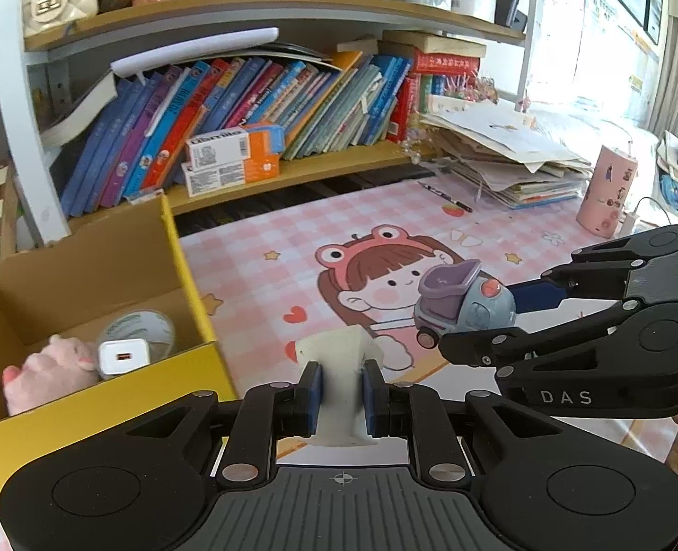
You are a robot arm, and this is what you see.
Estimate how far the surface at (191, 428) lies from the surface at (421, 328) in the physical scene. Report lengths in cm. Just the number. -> 15.8
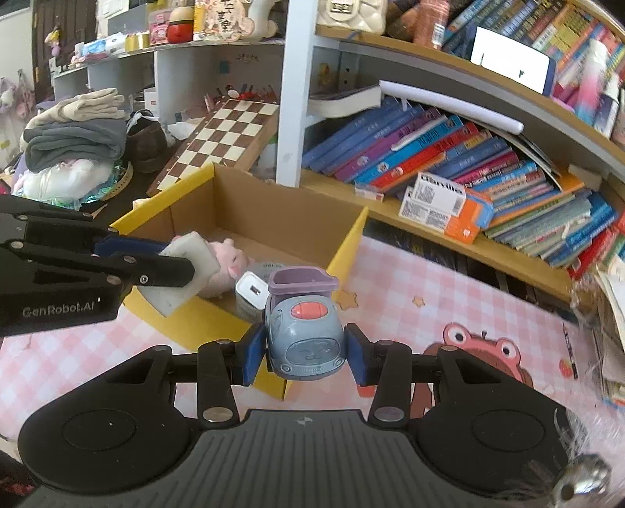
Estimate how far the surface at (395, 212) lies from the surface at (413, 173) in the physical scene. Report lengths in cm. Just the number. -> 7.9
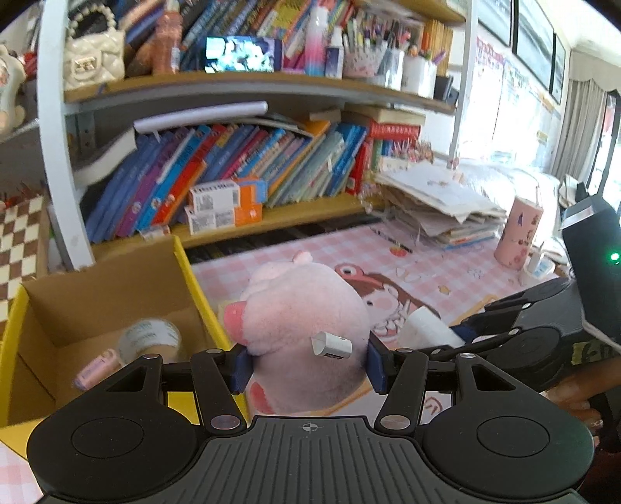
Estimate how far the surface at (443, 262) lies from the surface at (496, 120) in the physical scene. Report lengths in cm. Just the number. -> 140.9
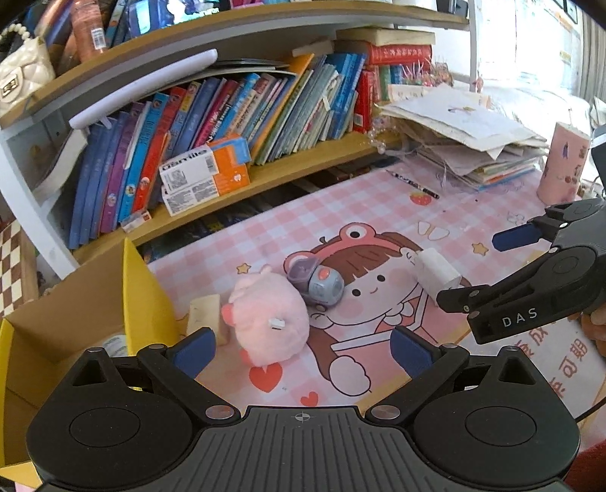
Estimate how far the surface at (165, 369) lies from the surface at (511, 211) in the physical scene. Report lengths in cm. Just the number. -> 53.1
